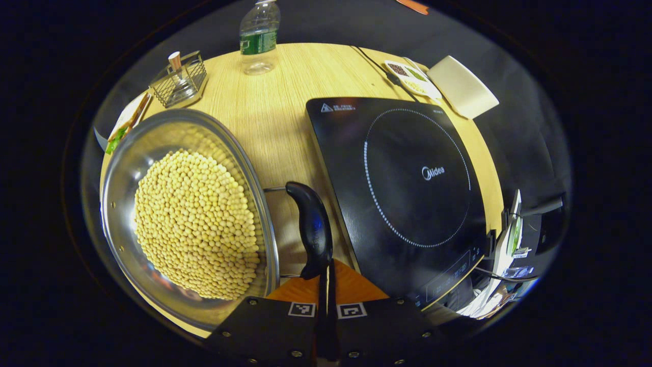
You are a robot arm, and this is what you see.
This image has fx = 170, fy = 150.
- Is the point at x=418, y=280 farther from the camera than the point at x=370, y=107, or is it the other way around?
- The point at x=370, y=107.
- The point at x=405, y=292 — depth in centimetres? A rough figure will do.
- 12 centimeters.
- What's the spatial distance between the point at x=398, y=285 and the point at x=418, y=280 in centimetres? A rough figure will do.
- 3 centimeters.
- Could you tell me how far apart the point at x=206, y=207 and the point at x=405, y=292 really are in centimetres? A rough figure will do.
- 22 centimeters.
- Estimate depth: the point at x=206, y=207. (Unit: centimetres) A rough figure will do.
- 13 centimeters.
